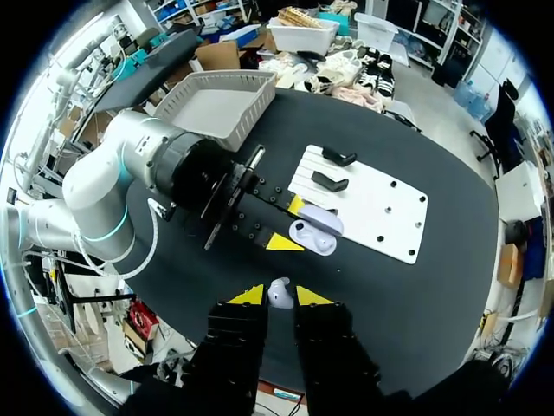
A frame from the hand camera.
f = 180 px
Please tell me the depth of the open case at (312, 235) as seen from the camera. 177 mm from the camera.
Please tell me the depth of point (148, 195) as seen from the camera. 412 mm from the camera.
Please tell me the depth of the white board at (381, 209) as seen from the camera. 321 mm from the camera.
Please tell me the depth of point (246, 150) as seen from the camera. 398 mm from the camera.
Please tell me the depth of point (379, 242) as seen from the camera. 309 mm from the camera.
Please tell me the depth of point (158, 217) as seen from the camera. 389 mm from the camera.
